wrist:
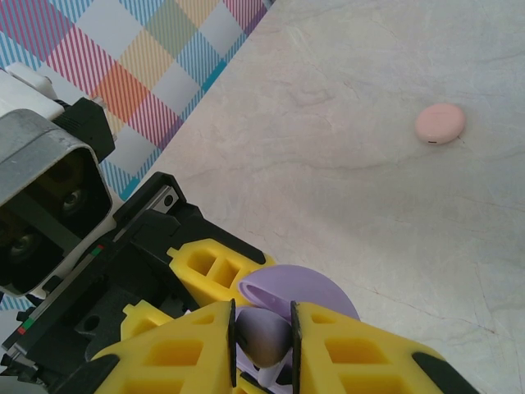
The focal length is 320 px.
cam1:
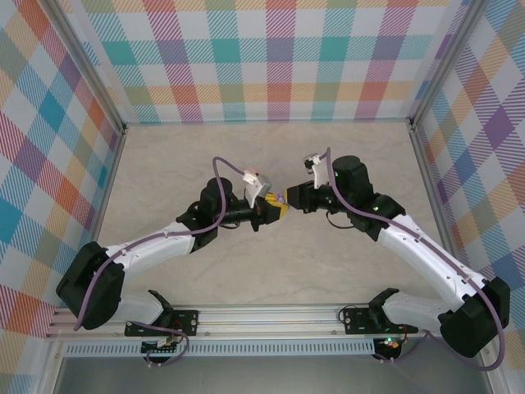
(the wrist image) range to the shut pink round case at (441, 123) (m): 0.354
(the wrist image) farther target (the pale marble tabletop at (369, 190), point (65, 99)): point (65, 99)
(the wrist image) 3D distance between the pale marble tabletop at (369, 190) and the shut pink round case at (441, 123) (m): 0.105
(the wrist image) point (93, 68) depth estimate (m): 0.607
